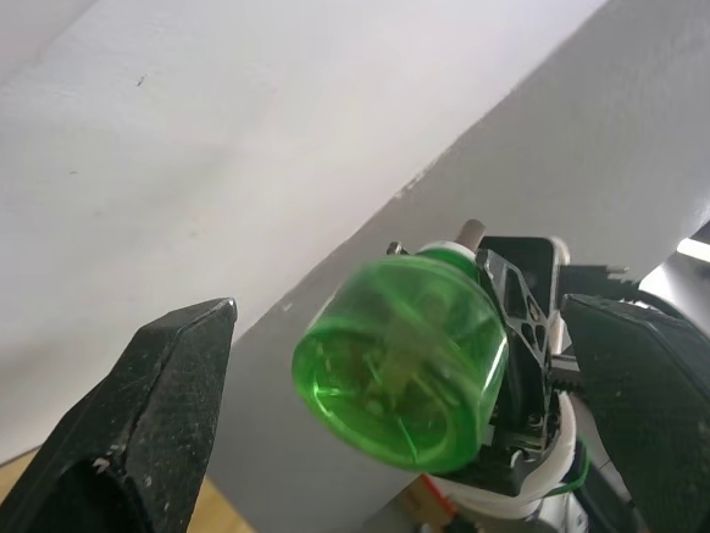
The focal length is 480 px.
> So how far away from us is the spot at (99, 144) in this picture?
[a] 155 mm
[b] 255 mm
[a] 155 mm
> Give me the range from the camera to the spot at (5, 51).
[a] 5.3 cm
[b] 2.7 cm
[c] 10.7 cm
[c] 10.7 cm
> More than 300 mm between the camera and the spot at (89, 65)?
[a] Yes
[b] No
[b] No
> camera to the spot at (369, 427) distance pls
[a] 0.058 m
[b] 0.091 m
[b] 0.091 m
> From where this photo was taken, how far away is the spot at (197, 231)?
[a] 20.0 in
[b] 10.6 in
[b] 10.6 in
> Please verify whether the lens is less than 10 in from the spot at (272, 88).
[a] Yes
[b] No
[a] Yes
